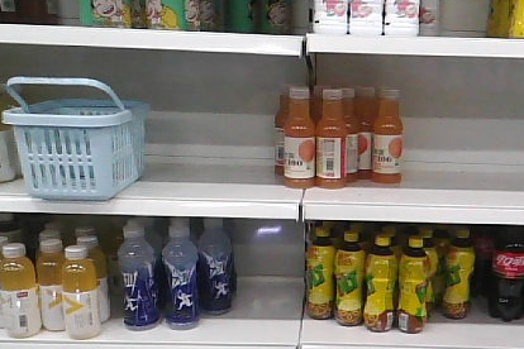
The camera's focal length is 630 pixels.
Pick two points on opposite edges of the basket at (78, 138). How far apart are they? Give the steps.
Real span ≈ 24.8 cm
Opposite edges: (14, 137), (144, 140)
Span in pixels = sqrt((144 - 14)^2 + (140 - 137)^2) = 130 px
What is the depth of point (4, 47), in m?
1.40
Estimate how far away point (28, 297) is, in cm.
123.2
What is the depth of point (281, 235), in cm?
155.6
